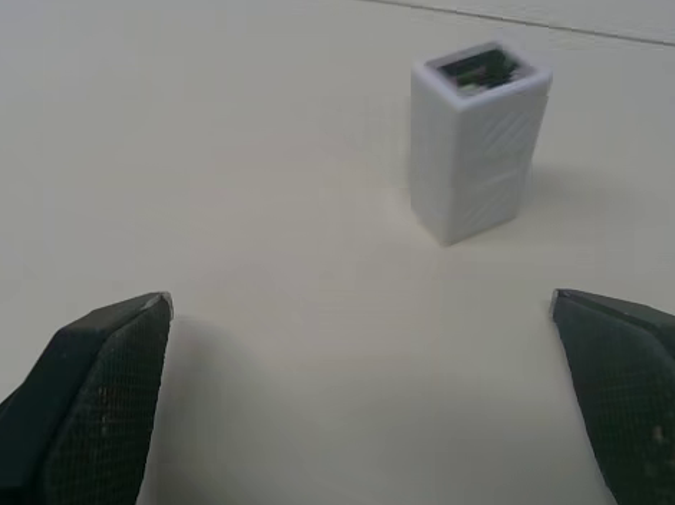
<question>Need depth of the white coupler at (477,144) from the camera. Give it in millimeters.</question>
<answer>Estimated at 96 millimeters.</answer>
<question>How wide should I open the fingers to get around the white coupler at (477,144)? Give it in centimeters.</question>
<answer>That'd be about 2.2 centimeters.</answer>
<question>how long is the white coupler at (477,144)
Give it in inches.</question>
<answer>It comes to about 1.4 inches.</answer>
